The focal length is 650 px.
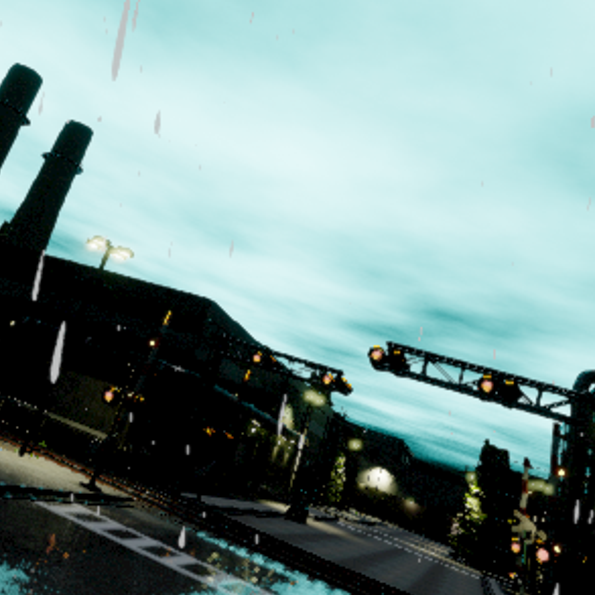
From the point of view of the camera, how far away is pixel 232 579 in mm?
22266

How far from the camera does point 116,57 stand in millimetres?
1422

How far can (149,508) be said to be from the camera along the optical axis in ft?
96.2

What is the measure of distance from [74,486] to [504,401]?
1664cm

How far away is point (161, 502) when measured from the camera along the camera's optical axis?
31.7 metres

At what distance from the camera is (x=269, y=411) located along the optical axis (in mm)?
59499

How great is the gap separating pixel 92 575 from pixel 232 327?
3028 cm

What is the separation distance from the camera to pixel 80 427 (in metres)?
35.8

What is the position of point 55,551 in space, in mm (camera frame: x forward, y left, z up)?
(16919, 6023, -5967)

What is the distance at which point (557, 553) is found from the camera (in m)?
24.3

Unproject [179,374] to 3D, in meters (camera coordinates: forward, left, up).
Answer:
(39.40, 7.19, -4.17)

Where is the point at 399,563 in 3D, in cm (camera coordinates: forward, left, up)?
(5361, -689, -1857)

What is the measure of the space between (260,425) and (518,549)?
23483 mm

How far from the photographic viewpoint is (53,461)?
102 feet

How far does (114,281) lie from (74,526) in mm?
24697

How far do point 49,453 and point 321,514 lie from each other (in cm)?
4637

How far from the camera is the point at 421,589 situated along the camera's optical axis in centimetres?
4110
